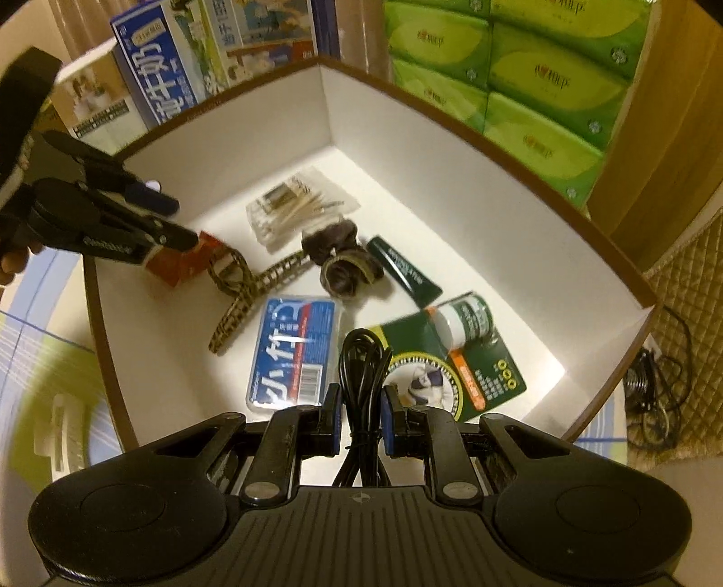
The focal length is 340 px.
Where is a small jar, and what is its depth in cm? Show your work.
Pixel: (463, 320)
Edges: (437, 332), (489, 309)
Span in pixels = sqrt((489 - 437)^2 + (332 - 309)^2) = 57 px
Actual span: about 4.0 cm
Depth = focal length * actual span / span in pixels = 340 * 4.0 / 57 = 23.9 cm
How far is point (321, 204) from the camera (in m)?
0.294
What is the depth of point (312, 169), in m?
0.328
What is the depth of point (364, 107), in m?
0.258
